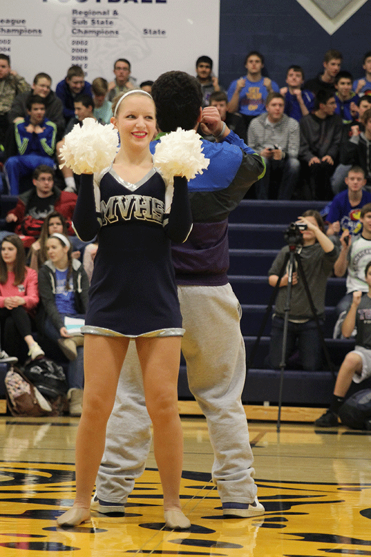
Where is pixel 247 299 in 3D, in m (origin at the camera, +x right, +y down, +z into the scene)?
(0.57, 0.19, 13.69)

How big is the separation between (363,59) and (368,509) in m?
13.8

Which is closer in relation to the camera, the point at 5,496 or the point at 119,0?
the point at 5,496

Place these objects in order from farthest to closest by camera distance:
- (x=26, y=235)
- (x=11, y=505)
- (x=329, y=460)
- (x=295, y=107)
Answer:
(x=295, y=107) > (x=26, y=235) > (x=329, y=460) > (x=11, y=505)

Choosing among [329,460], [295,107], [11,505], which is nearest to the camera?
[11,505]

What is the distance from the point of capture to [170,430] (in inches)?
180

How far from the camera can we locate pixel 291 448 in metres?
8.62

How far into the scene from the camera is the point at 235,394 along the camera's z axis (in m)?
5.08

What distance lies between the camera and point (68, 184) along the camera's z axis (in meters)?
15.4

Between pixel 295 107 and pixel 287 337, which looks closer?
pixel 287 337

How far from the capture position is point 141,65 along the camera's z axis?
18172mm

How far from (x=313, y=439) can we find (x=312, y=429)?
981 millimetres

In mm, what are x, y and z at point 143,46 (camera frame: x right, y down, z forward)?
(-521, -2846, 18187)

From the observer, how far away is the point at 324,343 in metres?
11.0

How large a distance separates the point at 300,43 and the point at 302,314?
7.92 m

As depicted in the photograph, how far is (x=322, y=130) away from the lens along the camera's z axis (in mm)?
16391

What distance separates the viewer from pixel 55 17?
18172mm

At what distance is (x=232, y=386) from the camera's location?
5129mm

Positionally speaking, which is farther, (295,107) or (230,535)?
(295,107)

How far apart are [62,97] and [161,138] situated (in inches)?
509

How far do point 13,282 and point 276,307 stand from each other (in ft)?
7.15

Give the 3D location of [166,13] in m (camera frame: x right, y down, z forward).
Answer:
(-0.23, -3.25, 18.17)

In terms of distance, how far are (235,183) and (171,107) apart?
36 centimetres
